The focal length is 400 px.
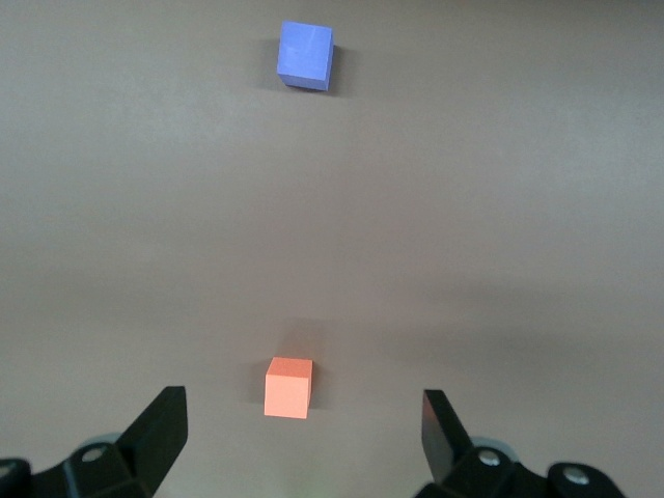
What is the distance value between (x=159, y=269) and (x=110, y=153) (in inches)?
7.03

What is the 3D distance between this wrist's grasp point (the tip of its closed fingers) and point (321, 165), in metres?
0.436

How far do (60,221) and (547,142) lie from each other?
70.4 cm

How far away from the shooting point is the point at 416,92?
54.1 cm

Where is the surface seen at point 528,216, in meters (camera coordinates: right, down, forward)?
(0.275, -0.049, 0.566)

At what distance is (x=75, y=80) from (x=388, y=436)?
0.697m

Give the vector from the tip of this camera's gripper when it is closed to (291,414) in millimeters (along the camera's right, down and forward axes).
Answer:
(-51, 173, 404)

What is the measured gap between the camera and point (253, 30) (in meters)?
0.532

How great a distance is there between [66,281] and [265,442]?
1.298 feet

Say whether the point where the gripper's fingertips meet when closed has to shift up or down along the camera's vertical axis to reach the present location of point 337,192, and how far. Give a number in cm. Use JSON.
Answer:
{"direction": "up", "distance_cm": 14.2}

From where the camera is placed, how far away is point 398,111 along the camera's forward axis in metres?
0.546

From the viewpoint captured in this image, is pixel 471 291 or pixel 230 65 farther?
pixel 471 291

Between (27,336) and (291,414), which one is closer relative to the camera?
(291,414)

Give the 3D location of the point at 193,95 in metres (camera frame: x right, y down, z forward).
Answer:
(-0.194, -0.213, 0.549)

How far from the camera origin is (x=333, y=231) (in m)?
0.578

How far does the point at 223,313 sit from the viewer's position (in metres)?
0.605

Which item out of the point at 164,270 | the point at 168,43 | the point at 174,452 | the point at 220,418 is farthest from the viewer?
the point at 220,418

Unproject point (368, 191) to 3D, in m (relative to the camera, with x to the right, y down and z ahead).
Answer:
(0.048, -0.083, 0.566)

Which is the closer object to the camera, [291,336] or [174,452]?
[174,452]

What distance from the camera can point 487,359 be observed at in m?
0.607

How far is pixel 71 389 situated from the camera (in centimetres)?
63.5

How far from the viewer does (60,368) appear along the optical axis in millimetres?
629

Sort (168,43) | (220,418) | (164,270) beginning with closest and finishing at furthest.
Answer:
(168,43)
(164,270)
(220,418)

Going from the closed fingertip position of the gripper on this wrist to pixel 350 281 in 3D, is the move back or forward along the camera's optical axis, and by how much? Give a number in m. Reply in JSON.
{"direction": "forward", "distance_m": 0.427}

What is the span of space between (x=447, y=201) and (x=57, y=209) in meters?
0.565

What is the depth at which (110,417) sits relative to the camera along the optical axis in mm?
642

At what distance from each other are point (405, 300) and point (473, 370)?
15.5 centimetres
